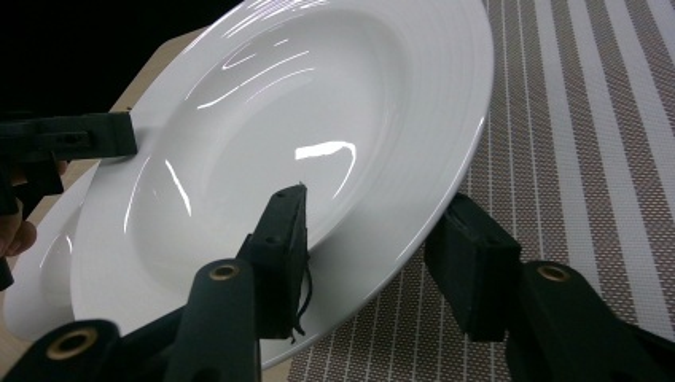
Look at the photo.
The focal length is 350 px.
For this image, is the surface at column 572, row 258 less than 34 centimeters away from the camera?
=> yes
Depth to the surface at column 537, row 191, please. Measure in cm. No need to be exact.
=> Estimated at 21 centimeters.
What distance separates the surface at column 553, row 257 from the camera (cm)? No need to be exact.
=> The surface at column 553, row 257 sits about 19 centimeters away.
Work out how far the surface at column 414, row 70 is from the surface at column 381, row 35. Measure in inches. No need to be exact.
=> It's about 2 inches.
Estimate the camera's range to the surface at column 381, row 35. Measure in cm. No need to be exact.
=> 15 centimeters or so.
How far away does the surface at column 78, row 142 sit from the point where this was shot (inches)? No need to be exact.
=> I'd estimate 7 inches.
